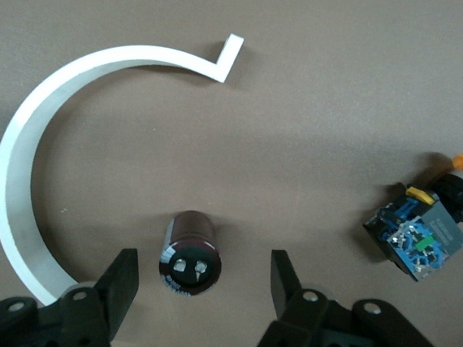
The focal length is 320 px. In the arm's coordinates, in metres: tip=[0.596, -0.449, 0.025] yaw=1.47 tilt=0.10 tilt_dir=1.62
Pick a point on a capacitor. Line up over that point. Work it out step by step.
Capacitor: at (191, 262)
Going straight down, the gripper lands at: (203, 274)
Error right in the image ≈ -0.006 m
Error up in the image ≈ 0.013 m
Image right, in the arm's axes = (cos(yaw), sin(yaw)) = (cos(1.47), sin(1.47)) = (0.101, 0.995)
Image up, in the arm's axes = (-sin(yaw), cos(yaw)) = (-0.995, 0.101)
Move = error right × image right + error up × image up = -0.006 × (0.101, 0.995) + 0.013 × (-0.995, 0.101) = (-0.014, -0.005) m
Goal = tip + move = (0.596, -0.449) + (-0.014, -0.005) = (0.582, -0.454) m
Length of the move = √((-0.014)² + (-0.005)²) = 0.015 m
Lined up to begin with (within 0.02 m)? 0.015 < 0.02, so yes
